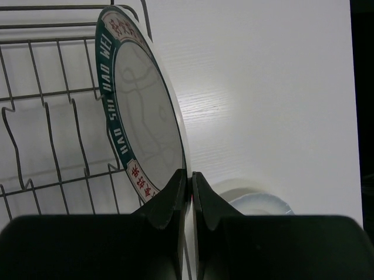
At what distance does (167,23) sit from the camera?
1.064 feet

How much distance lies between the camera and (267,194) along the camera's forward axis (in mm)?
359

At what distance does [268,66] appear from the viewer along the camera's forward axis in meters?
0.375

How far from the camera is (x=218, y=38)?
34.7 centimetres

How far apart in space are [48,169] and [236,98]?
284 mm

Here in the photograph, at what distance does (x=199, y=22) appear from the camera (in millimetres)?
337

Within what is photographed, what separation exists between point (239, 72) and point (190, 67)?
0.266ft

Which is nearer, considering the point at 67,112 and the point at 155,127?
the point at 155,127

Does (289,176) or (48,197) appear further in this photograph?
(289,176)

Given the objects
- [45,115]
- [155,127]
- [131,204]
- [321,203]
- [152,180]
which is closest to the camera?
[155,127]

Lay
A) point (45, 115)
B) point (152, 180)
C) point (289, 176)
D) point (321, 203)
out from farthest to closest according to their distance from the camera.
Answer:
point (321, 203) → point (289, 176) → point (45, 115) → point (152, 180)

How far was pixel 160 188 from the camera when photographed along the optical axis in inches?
7.97

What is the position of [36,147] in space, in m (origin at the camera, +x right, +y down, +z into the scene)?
(-0.190, 0.010, 0.293)

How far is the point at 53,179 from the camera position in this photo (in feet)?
0.987

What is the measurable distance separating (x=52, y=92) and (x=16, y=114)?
5.0cm

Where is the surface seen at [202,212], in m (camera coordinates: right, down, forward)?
(0.006, 0.026, 0.082)

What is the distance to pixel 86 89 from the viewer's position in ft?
0.986

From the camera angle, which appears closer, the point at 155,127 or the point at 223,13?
the point at 155,127

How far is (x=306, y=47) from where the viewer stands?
1.287 ft

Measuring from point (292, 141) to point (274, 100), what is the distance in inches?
3.18

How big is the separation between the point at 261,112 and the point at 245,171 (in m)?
0.100

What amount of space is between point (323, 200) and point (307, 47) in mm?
284

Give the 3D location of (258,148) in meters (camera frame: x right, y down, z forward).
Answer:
(0.120, 0.015, 0.384)
